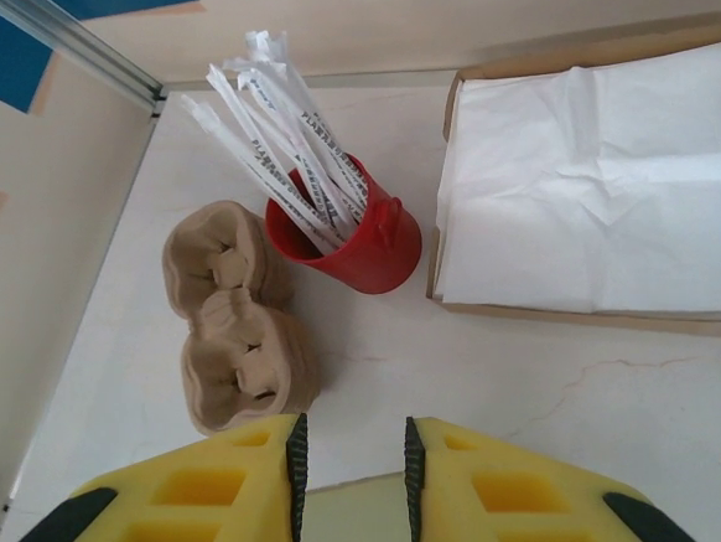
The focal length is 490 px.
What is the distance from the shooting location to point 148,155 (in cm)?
70.6

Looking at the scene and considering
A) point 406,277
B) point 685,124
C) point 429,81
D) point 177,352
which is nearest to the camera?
point 685,124

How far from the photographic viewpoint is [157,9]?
0.561m

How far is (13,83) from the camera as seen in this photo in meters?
0.625

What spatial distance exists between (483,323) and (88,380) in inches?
20.52

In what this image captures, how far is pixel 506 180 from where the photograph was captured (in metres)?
0.387

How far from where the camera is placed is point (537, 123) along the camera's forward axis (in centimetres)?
38.4

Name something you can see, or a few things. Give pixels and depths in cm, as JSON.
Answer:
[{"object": "moulded cup carrier", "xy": [243, 331], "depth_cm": 43.4}]

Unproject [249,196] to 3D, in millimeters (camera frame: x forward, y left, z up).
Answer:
(583, 134, 90)

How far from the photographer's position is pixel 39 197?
2.229ft

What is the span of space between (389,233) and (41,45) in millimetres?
597

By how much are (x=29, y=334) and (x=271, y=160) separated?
55.2 cm

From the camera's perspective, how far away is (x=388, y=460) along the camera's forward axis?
419 mm

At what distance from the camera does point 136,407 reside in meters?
0.577

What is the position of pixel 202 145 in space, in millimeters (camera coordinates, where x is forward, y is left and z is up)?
(653, 214, 170)

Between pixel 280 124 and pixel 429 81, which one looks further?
pixel 429 81

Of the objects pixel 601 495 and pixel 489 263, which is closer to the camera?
pixel 601 495

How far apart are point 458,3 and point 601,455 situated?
380 millimetres
